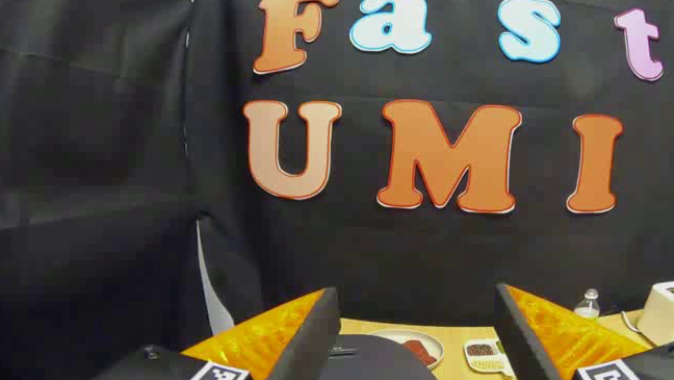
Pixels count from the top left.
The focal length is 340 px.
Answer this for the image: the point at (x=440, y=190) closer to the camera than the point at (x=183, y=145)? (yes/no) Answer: yes
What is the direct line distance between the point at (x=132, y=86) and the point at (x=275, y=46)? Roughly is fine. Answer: 0.46 m
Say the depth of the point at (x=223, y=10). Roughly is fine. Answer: 0.97 m
